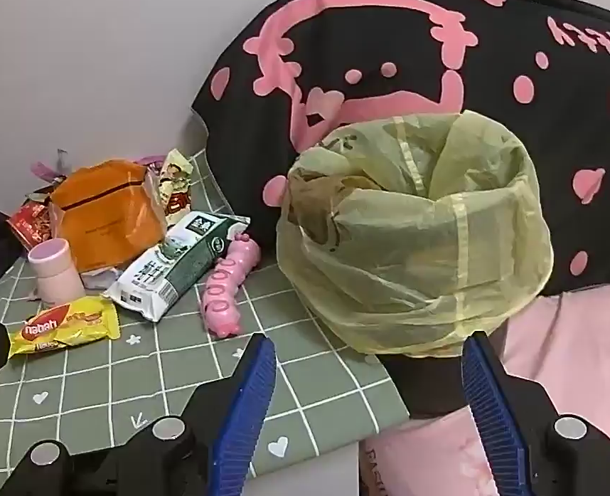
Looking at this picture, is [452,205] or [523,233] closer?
[452,205]

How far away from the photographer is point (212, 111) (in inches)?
20.75

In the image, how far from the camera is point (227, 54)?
1.674ft

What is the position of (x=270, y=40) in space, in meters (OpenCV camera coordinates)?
(-0.050, -0.260, 0.513)

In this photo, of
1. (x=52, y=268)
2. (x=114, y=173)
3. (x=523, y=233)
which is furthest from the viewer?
(x=114, y=173)

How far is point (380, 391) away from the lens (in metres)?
0.318

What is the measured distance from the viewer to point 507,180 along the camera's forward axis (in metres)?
0.349

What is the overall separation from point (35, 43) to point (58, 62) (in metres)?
0.046

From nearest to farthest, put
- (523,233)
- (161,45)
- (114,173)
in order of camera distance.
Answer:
(523,233), (114,173), (161,45)

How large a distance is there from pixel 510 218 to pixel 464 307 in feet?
0.249

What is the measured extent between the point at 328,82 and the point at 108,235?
30.9cm

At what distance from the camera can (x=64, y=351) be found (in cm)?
36.5

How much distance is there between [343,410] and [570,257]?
1.838ft

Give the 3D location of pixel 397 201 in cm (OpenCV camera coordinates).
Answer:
(6.4, -3.3, 30.1)

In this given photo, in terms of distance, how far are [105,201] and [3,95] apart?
0.249 meters

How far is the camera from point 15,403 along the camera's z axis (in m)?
0.299

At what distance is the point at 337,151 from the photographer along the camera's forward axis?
42.6 cm

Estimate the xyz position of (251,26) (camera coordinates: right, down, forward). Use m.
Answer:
(-0.076, -0.278, 0.507)

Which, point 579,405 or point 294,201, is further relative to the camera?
point 579,405

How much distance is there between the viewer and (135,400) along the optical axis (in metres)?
0.314

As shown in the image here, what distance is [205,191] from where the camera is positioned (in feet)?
1.716

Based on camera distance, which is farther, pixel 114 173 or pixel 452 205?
pixel 114 173
